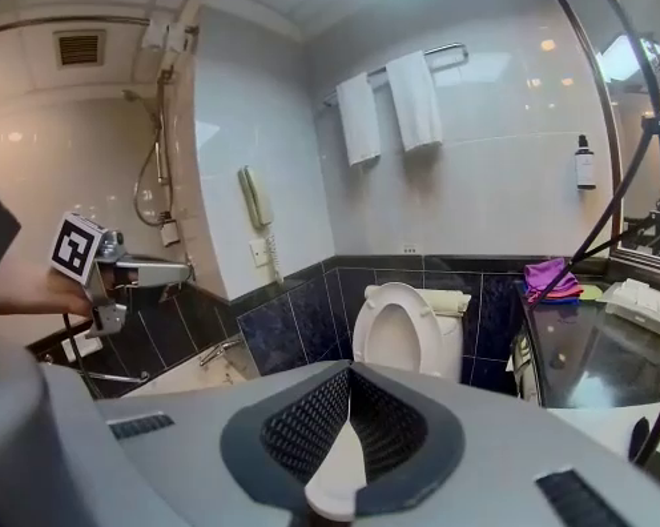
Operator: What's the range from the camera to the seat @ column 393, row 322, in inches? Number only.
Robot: 27
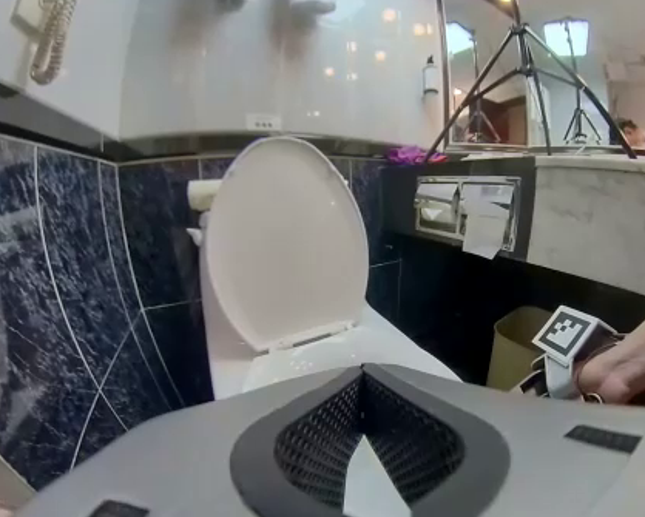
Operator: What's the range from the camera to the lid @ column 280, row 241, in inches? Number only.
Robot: 20
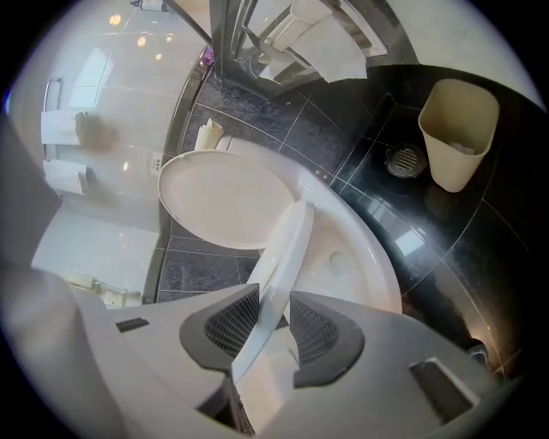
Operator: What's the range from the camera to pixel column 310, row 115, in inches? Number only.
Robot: 19
